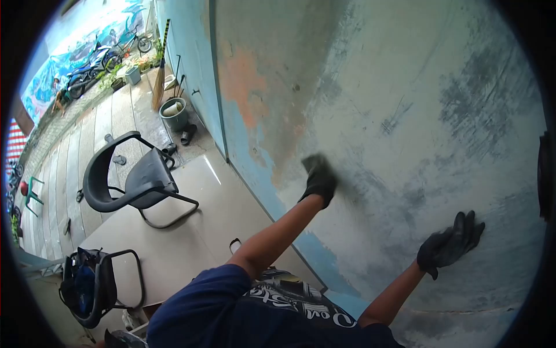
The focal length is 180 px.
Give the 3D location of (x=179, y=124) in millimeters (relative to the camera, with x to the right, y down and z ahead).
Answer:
(-1125, -589, 1725)

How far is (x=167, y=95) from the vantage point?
1.959m

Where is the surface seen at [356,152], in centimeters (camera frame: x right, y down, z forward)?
(18.6, -5.7, 39.9)

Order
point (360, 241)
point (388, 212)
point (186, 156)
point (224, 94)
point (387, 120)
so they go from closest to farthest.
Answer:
1. point (387, 120)
2. point (388, 212)
3. point (360, 241)
4. point (224, 94)
5. point (186, 156)

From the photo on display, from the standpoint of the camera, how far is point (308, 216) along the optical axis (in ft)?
1.360

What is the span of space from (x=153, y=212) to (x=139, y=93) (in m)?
2.089

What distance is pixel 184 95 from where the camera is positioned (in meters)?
1.927

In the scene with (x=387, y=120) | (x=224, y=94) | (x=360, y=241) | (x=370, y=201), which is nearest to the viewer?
(x=387, y=120)

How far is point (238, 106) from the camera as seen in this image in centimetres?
84.4

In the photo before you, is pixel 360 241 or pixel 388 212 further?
pixel 360 241

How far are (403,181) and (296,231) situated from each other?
0.274 metres

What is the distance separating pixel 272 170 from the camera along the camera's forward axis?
90.3 centimetres

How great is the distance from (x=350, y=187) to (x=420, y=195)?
0.713 feet

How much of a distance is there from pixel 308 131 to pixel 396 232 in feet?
1.266

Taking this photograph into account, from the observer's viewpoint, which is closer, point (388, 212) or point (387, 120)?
point (387, 120)

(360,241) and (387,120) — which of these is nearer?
(387,120)

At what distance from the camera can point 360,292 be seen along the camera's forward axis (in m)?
0.788

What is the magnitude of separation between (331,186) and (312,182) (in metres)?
0.050

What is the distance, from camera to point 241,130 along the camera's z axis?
0.989 metres

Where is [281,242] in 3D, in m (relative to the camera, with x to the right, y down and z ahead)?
(0.005, 0.154, 0.394)

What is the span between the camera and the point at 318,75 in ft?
1.195

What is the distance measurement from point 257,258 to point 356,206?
324mm

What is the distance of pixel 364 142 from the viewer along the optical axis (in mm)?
362
